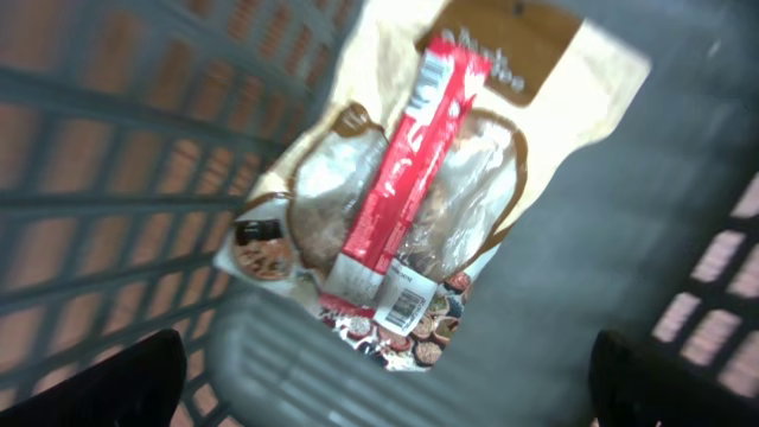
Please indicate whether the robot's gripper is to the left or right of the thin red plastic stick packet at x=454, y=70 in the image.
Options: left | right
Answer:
left
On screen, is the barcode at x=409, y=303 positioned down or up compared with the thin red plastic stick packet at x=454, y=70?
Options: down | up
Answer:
down
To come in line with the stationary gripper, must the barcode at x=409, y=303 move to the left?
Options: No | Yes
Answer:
Yes
